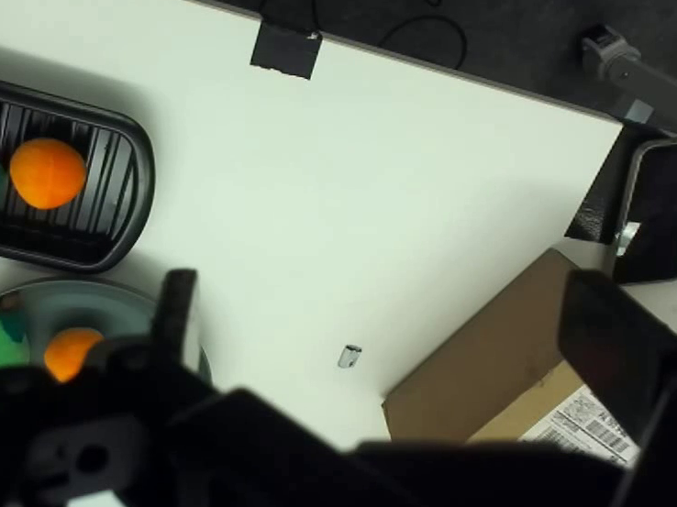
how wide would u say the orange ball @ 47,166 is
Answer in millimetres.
I'd say 57 mm.
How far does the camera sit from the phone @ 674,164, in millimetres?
Somewhere near 588 mm.
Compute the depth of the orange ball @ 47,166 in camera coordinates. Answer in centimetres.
The depth is 52.2 cm.
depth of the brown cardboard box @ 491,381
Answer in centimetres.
Around 60.9 cm.
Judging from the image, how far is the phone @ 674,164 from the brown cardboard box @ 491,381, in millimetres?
249 mm or so.
